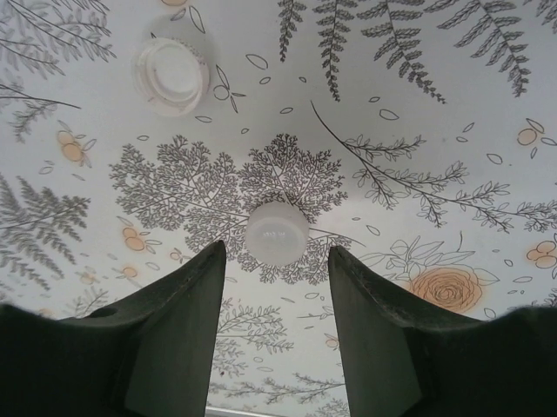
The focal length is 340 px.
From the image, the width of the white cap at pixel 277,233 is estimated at 3.0 centimetres.
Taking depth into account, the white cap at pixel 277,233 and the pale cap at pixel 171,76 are 8.4 centimetres apart.
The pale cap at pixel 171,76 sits 14.7 centimetres from the camera.
